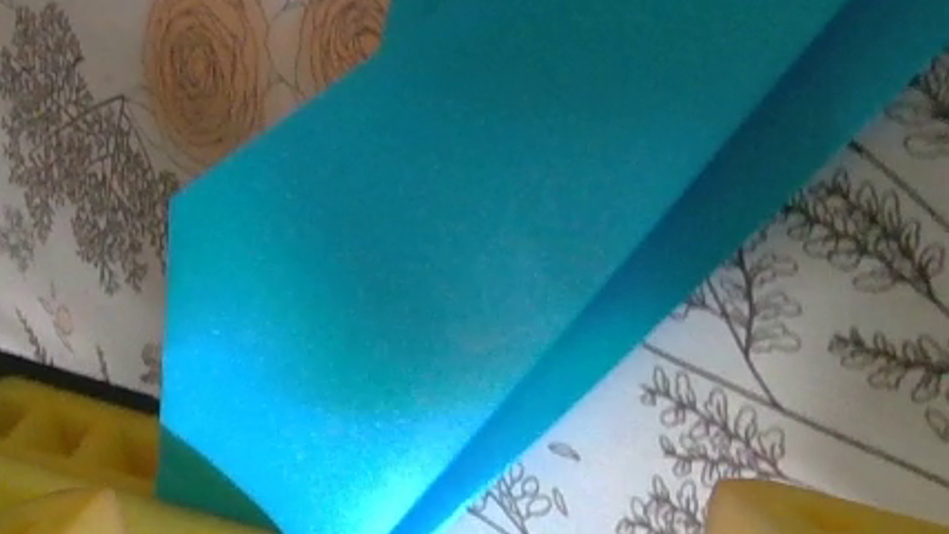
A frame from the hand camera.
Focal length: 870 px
To put the creased teal-blue paper plane at the image centre by turning the camera, should the camera turn left or right?
Answer:
right
To put the creased teal-blue paper plane at the image centre by sliding the object itself, should it move left or right?
Answer:
left
